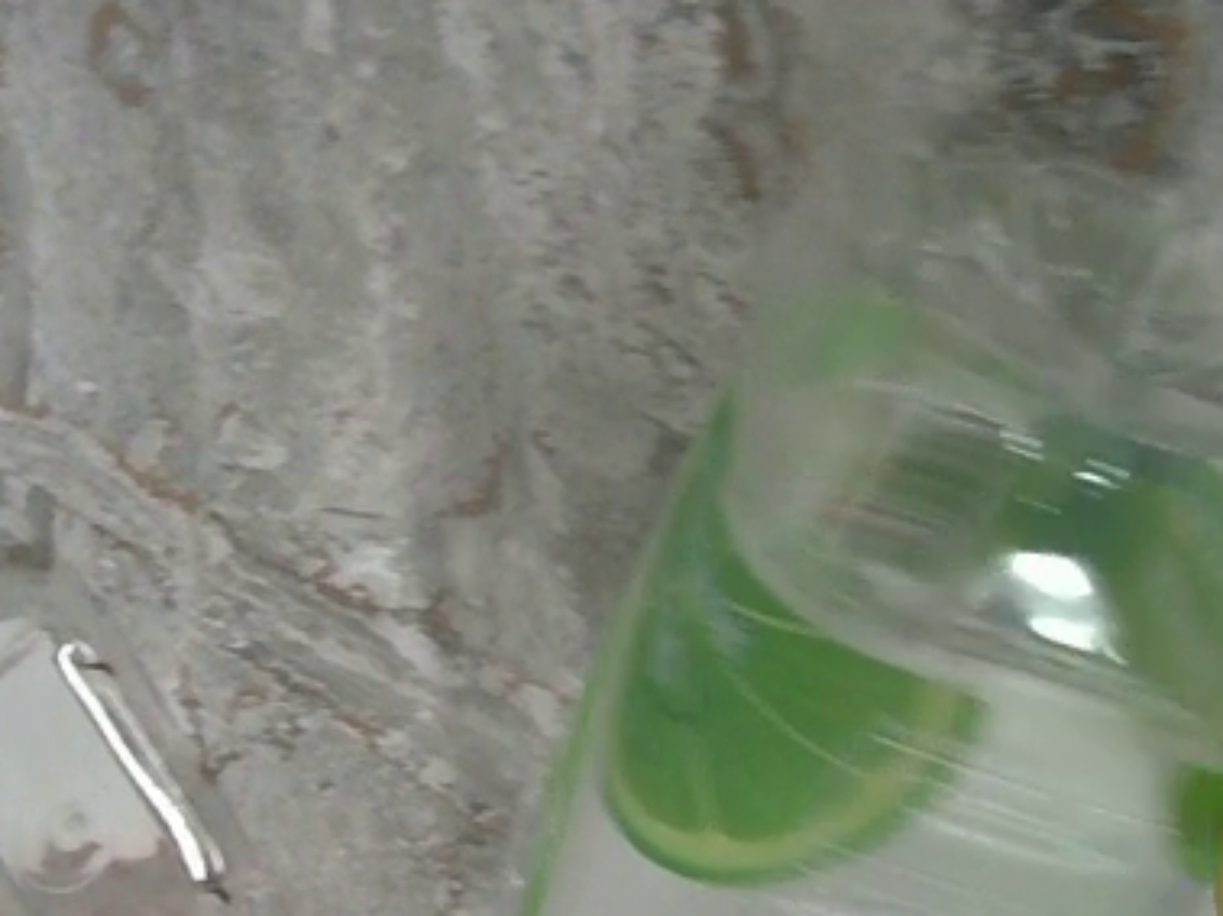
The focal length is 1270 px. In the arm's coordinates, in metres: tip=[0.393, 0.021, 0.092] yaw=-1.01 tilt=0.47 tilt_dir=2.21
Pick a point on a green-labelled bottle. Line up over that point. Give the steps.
Green-labelled bottle: at (910, 791)
Going straight down, the gripper lands at: (719, 665)
Gap right in the image ≈ 0.018 m
Gap up in the image ≈ -0.005 m
Image right, in the arm's axes = (cos(yaw), sin(yaw)) = (cos(-1.01), sin(-1.01)) = (0.532, -0.847)
Image up, in the arm's axes = (-sin(yaw), cos(yaw)) = (0.847, 0.532)
Move = gap right * image right + gap up * image up = 0.018 * (0.532, -0.847) + (-0.005) * (0.847, 0.532) = (0.005, -0.018) m
Goal = tip + move = (0.393, 0.021) + (0.005, -0.018) = (0.398, 0.003) m
Distance to move = sqrt(0.005^2 + (-0.018)^2) = 0.019 m
Lined up before moving (within 0.02 m)? 0.019 < 0.02, so yes
